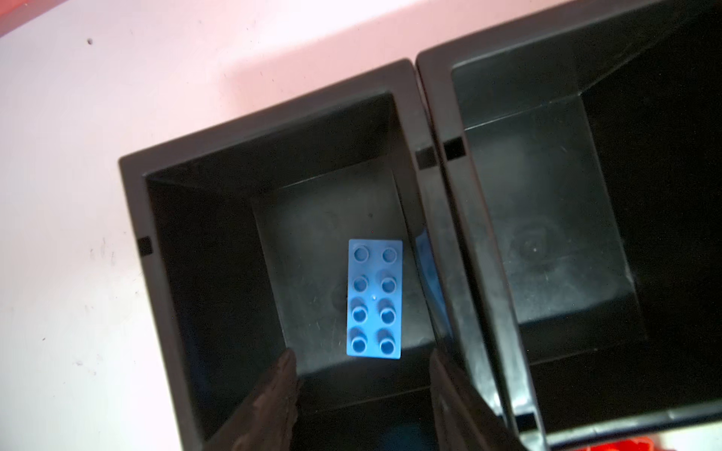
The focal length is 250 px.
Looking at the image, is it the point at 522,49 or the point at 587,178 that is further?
the point at 587,178

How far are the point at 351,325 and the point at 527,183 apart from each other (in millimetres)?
136

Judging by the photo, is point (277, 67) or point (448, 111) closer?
point (448, 111)

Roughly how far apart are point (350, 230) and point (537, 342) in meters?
0.13

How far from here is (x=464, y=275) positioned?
0.09 meters

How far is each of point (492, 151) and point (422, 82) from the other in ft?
0.30

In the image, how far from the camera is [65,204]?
193mm

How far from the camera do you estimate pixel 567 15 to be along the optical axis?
86mm

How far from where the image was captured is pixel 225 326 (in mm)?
125

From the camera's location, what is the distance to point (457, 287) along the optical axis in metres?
0.09

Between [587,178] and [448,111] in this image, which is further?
[587,178]

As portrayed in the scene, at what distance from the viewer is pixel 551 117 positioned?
0.16 meters

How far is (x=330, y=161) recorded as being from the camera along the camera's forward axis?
149 mm

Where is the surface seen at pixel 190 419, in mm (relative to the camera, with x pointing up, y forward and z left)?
(-75, 102, 69)

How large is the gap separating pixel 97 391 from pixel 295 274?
0.580 ft

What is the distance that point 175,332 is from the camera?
0.337ft

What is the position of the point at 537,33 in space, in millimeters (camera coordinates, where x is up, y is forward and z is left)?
(60, 86, -60)
